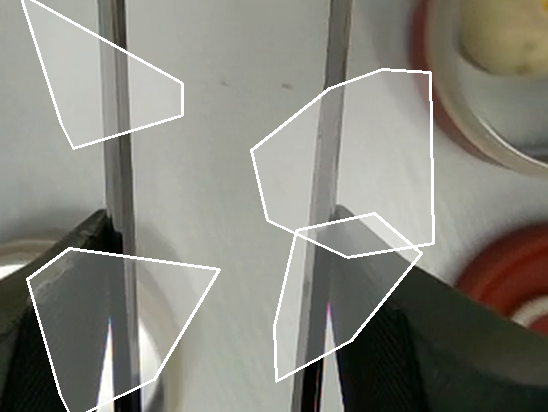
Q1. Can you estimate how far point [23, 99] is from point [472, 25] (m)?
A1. 0.200 m.

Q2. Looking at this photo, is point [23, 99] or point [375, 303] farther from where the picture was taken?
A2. Point [23, 99].

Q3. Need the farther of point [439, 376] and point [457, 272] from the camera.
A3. Point [457, 272].

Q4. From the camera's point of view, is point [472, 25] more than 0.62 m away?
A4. No.

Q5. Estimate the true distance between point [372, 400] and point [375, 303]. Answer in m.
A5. 0.015 m.

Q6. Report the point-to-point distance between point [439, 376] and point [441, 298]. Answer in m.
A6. 0.026 m.

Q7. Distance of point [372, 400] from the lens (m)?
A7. 0.104 m.

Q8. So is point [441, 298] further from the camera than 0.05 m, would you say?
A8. Yes.

